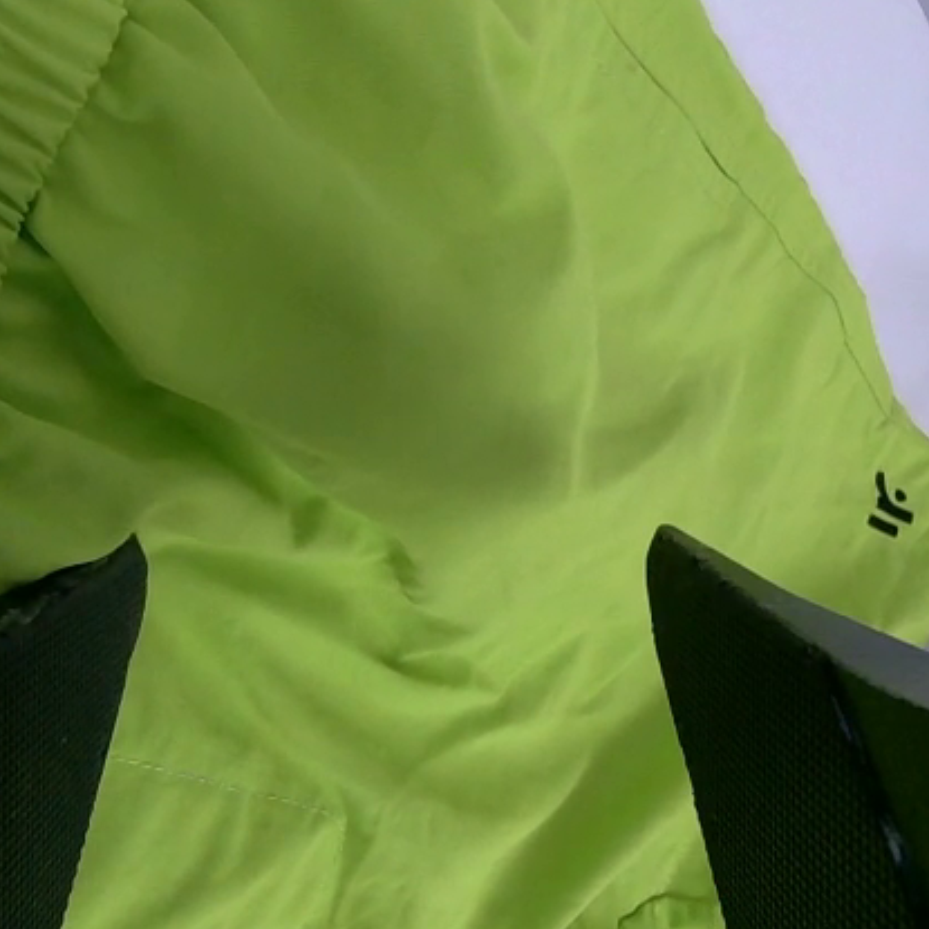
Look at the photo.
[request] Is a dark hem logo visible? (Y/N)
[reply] Y
